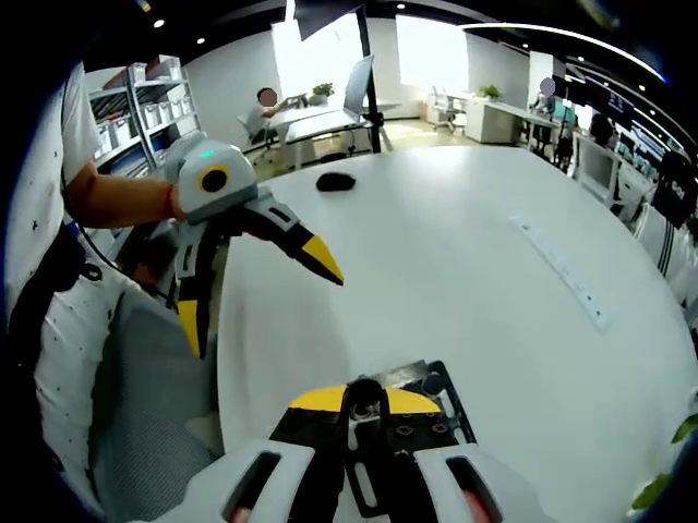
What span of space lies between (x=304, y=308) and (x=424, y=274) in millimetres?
182

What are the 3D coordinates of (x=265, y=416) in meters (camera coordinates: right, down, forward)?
(-0.111, 0.163, 0.221)

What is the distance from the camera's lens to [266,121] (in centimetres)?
231.0

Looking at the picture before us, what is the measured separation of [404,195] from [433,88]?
4255 mm

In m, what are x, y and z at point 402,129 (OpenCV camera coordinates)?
(0.746, -2.589, 3.352)

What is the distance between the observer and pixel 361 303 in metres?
0.31

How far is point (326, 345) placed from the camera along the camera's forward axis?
27.7cm

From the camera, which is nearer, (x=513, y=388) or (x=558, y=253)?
(x=513, y=388)

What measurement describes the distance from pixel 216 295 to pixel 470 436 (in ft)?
5.02

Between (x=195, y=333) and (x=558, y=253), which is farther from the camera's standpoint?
(x=558, y=253)

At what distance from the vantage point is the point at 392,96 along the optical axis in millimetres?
3304

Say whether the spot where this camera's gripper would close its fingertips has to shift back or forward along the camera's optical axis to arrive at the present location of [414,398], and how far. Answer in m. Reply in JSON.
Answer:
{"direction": "back", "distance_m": 0.030}

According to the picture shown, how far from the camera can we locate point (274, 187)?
0.58 metres

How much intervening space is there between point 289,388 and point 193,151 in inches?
10.80

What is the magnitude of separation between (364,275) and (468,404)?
0.23m

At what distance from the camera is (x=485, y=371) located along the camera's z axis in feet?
0.76

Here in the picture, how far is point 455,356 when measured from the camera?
25.1 cm

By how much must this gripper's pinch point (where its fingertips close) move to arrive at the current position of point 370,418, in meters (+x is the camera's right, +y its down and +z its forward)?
(0.005, 0.062, 0.051)

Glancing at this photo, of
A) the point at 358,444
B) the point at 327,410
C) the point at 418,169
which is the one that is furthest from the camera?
the point at 418,169

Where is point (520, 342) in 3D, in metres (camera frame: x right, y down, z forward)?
(0.215, 0.086, 0.246)

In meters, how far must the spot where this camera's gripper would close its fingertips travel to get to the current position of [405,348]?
0.15

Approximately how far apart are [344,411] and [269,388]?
211mm

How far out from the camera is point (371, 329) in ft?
0.94

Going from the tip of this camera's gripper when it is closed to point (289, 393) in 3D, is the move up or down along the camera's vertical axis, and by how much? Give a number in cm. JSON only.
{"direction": "down", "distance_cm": 7.4}

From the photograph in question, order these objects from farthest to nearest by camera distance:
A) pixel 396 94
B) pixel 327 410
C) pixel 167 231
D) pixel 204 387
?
1. pixel 396 94
2. pixel 167 231
3. pixel 204 387
4. pixel 327 410

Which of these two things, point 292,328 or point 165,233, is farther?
point 165,233

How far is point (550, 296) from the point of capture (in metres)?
0.28
